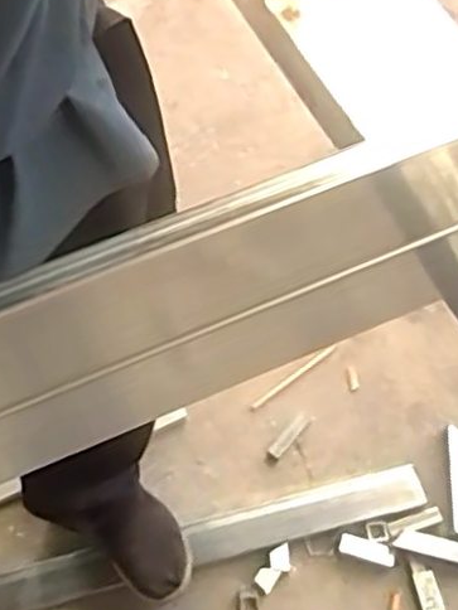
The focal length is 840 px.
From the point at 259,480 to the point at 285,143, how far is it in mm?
724

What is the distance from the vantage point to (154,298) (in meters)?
1.439

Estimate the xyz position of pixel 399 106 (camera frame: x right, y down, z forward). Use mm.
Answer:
(165, -193, 822)

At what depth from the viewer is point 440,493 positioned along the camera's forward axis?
1282 millimetres

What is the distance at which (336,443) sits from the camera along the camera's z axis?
134.9 centimetres

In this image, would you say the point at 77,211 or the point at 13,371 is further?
the point at 13,371

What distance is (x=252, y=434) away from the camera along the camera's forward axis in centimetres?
131.8

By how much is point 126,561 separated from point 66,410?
0.341 m

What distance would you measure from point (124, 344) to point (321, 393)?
0.342 meters

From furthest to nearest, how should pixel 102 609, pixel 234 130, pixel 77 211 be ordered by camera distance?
pixel 234 130, pixel 102 609, pixel 77 211

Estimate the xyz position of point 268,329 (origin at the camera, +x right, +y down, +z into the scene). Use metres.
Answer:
(0.065, 0.041, 1.401)

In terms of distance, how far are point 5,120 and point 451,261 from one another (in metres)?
0.388

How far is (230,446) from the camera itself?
1.315 metres

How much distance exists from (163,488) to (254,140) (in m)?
0.752

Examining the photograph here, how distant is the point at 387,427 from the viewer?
53.31 inches

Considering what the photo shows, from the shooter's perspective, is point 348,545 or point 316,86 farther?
point 348,545

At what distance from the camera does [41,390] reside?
4.617 feet

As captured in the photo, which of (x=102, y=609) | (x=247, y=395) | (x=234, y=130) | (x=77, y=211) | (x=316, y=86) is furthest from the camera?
(x=234, y=130)

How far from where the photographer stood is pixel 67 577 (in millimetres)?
1189

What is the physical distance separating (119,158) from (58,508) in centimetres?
66.7

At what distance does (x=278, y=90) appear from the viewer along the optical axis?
175.4cm

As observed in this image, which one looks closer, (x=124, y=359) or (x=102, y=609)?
(x=102, y=609)

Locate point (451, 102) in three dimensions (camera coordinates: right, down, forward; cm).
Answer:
(21.0, -19.2, 80.4)
